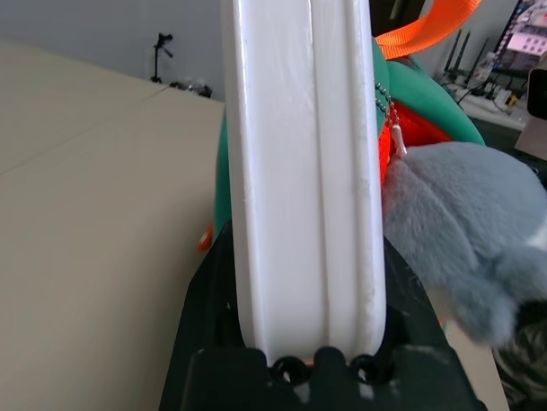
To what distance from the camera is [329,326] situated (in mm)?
71

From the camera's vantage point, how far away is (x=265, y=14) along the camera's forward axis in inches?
2.81

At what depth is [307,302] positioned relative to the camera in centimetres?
7.1

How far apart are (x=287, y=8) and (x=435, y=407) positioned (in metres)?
0.077

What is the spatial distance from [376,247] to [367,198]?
10mm

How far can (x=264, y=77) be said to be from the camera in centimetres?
7.1

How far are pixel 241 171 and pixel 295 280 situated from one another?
2.4 centimetres

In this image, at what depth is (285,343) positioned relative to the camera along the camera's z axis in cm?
7.0

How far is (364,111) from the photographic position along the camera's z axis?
0.072 m

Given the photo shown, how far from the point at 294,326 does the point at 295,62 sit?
0.053 m

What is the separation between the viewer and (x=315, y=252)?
7.1 centimetres

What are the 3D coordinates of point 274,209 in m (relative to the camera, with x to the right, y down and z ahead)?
(0.000, 0.001, 0.071)

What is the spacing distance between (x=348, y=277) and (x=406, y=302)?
1.5 cm

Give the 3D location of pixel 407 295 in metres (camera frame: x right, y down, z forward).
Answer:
(0.029, 0.020, 0.077)

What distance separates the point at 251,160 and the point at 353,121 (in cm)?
2.2

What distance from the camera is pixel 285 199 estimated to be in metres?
0.071

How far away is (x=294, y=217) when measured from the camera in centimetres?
7.1

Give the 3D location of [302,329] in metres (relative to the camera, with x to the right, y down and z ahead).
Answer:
(0.006, 0.025, 0.071)
